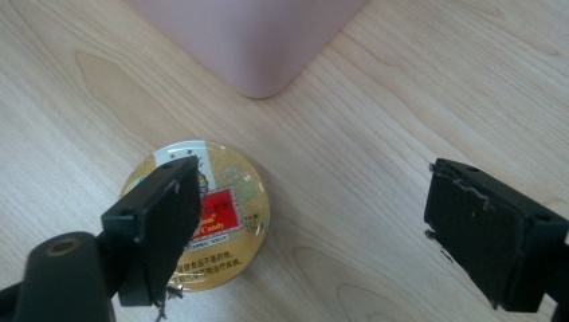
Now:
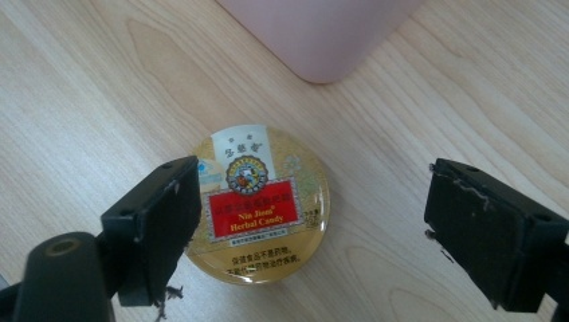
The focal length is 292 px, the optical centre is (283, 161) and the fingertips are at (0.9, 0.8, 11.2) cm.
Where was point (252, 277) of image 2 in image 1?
[198, 282]
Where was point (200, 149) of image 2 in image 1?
[143, 167]
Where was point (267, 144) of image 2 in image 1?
[206, 157]
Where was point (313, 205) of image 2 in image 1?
[252, 211]
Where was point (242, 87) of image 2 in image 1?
[187, 107]
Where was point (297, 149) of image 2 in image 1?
[234, 160]
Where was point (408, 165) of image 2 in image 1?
[347, 167]
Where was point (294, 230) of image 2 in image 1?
[235, 235]
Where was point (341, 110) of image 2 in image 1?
[282, 121]
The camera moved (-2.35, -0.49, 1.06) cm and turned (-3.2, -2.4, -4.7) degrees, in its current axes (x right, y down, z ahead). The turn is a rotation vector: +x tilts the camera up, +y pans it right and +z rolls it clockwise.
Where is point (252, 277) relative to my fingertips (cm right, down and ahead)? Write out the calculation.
Match in image 1: (198, 282)
Lens distortion: small
With the camera's turn undone = (198, 282) rotated by (3.2, 2.4, 4.7) degrees = (204, 255)
Shift in x = 204 − 252 = -48 px
Pixels from centre = 204 − 283 = -79 px
Depth = (focal length × move right − pixels from centre × move ahead) / shift = (292 × (-2.35) − (-79) × 1.06) / (-48) = (-686.2 − (-83.74)) / (-48) = -602.46 / (-48) = 12.6 cm
Right of the camera = (x − centre x) × depth / focal length = (252 − 283) × 12.6 / 292 = -1.3 cm
Down from the camera = (y − centre y) × depth / focal length = (277 − 161) × 12.6 / 292 = 5.0 cm
Offset = (right, down, depth) − fingertips = (-1.3, 5.0, 12.6) − (0.9, 0.8, 11.2) = (-2.2, 4.2, 1.4) cm
Would closing now pinch that exact spot? no
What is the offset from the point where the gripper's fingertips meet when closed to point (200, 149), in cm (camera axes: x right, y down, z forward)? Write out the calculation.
Match in image 1: (143, 167)
Lens distortion: small
With the camera's turn undone = (143, 167) rotated by (3.2, 2.4, 4.7) degrees = (158, 140)
Shift in x = 158 − 200 = -42 px
Pixels from centre = 158 − 283 = -125 px
Depth = (focal length × move right − pixels from centre × move ahead) / shift = (292 × (-2.35) − (-125) × 1.06) / (-42) = (-686.2 − (-132.5)) / (-42) = -553.7 / (-42) = 13.2 cm
Right of the camera = (x − centre x) × depth / focal length = (200 − 283) × 13.2 / 292 = -3.8 cm
Down from the camera = (y − centre y) × depth / focal length = (149 − 161) × 13.2 / 292 = -0.5 cm
Offset = (right, down, depth) − fingertips = (-3.8, -0.5, 13.2) − (0.9, 0.8, 11.2) = (-4.7, -1.3, 2.0) cm
Would closing now pinch that exact spot? no
